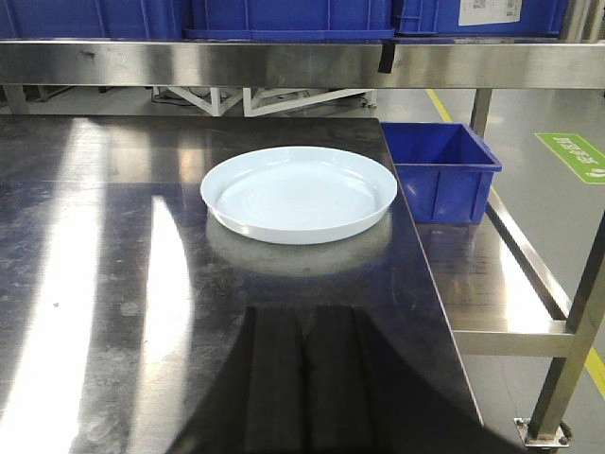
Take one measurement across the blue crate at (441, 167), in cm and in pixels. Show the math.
True size ≈ 22.5 cm
Edges: (441, 124), (441, 221)
Apparent size = 221 - 124 = 97 px
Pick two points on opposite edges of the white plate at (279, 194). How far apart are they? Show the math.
True size ≈ 17.9 cm
Edges: (201, 194), (394, 194)
Apparent size = 394 - 201 = 193 px
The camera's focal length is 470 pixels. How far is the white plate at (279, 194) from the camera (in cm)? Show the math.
Depth = focal length * true size / apparent size = 470 * 17.9 / 193 = 43.6 cm
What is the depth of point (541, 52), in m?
0.591
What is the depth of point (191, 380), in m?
0.267
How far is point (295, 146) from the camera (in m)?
0.581
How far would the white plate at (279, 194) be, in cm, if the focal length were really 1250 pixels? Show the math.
Depth = focal length * true size / apparent size = 1250 * 17.9 / 193 = 115.9 cm
